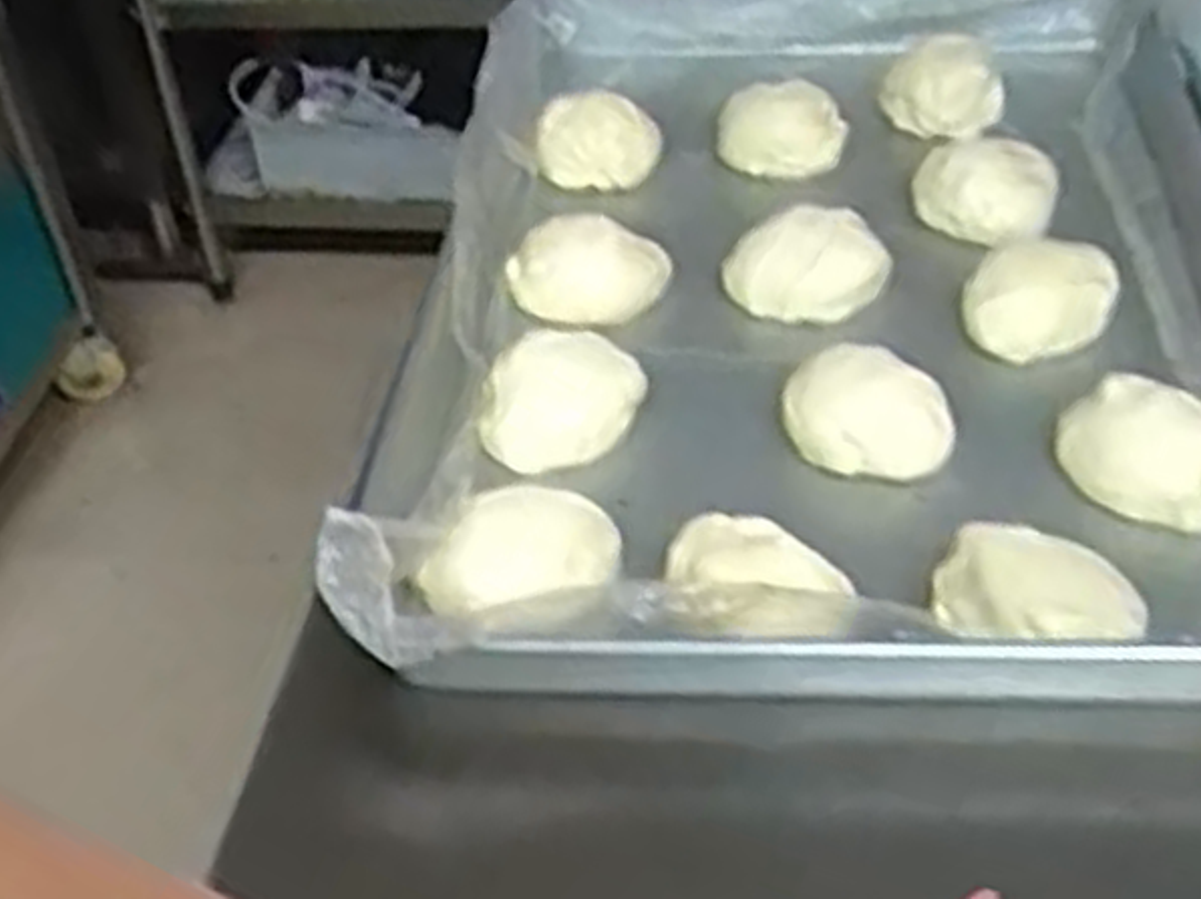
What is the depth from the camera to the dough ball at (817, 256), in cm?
81.4
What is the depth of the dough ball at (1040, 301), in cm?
78.2
